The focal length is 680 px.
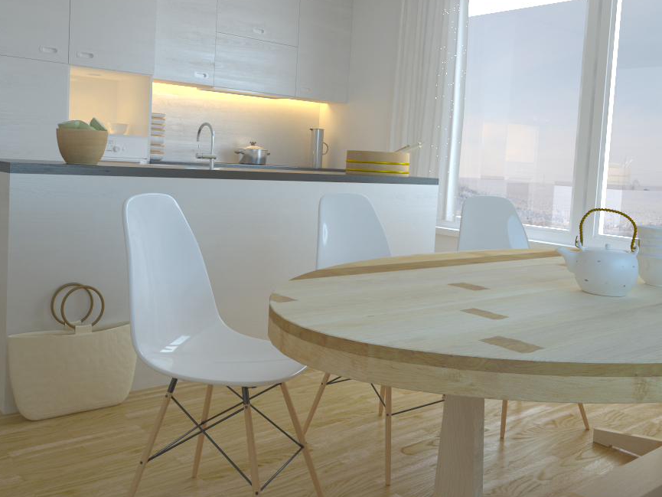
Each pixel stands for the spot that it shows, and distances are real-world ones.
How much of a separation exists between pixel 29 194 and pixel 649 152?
11.6ft

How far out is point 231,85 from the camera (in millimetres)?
5283

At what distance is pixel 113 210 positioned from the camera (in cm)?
273

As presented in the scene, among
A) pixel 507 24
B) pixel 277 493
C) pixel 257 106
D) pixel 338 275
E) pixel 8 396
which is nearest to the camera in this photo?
pixel 338 275

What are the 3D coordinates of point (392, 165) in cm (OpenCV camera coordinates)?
(36, -47, 387)

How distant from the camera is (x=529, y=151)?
4.81m

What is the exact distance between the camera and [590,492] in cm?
205

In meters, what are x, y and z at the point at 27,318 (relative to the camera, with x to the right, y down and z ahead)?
(-1.15, 0.27, 2.57)

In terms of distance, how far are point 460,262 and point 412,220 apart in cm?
179

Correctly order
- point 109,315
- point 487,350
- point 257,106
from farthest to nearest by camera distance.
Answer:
point 257,106
point 109,315
point 487,350

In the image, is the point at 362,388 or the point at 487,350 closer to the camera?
the point at 487,350

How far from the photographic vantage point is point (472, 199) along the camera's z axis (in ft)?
10.0

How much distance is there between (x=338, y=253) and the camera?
2.56 meters

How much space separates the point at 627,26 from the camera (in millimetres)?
4237

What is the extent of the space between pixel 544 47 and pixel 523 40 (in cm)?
19

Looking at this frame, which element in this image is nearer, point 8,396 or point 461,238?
point 8,396

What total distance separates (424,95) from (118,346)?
343 centimetres

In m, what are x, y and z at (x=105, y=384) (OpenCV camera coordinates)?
(-0.88, 0.53, 2.67)

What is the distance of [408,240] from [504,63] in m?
1.85

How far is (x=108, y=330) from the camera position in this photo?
2642 mm

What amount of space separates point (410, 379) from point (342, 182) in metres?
2.47

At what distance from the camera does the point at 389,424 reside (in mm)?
2253

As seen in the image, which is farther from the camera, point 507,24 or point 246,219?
point 507,24
